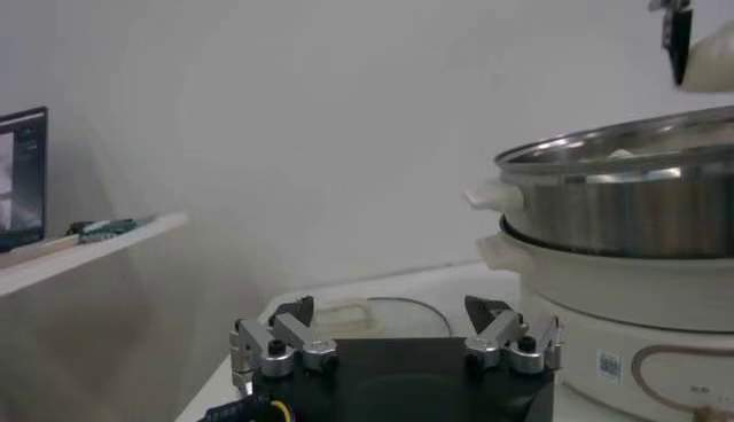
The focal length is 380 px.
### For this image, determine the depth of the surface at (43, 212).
65.3 centimetres

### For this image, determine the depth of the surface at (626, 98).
62.5 centimetres

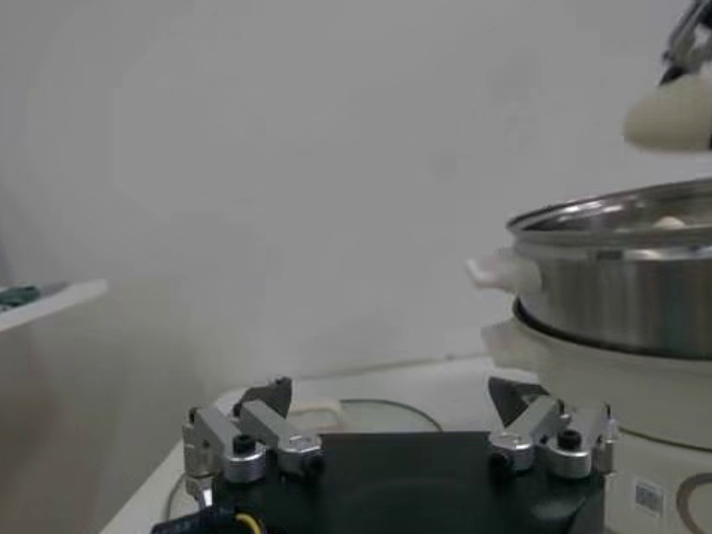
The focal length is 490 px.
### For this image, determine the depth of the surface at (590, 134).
64.3 centimetres

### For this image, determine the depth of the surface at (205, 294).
74.6 centimetres

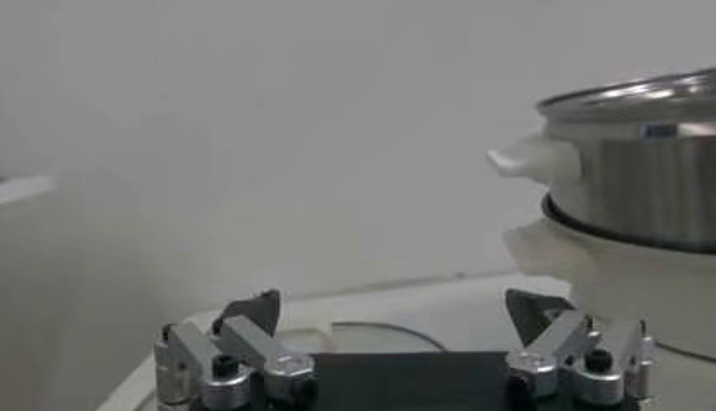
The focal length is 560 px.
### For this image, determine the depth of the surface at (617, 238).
29.6 centimetres

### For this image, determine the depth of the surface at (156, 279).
74.6 centimetres

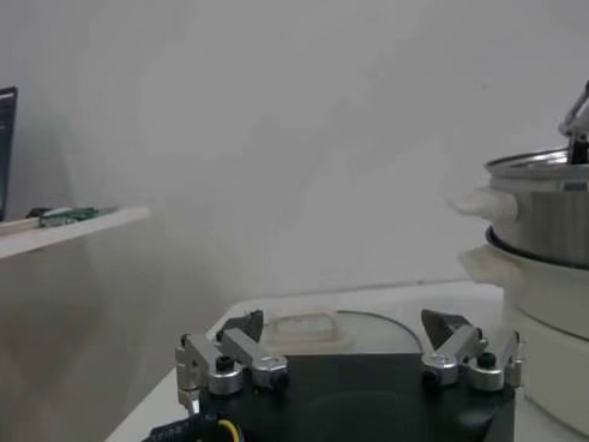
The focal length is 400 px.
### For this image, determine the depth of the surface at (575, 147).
36.7 centimetres

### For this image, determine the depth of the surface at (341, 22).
64.2 centimetres

